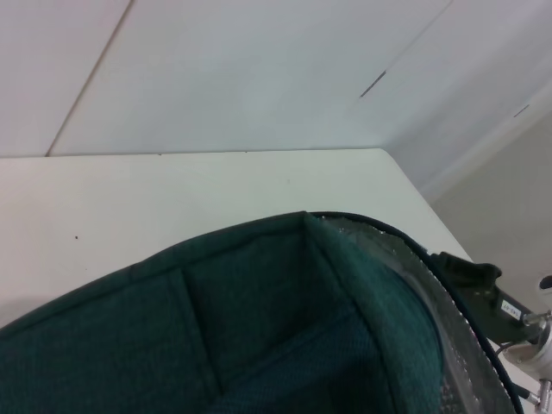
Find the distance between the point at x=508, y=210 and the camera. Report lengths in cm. 148.6 centimeters
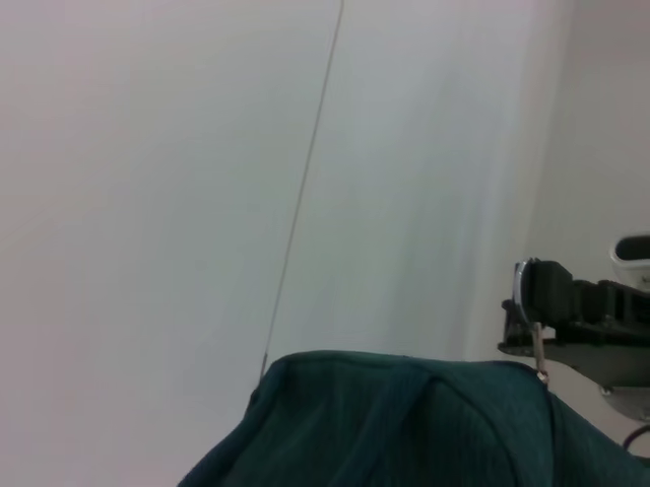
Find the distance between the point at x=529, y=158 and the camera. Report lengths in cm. 133.3 centimeters
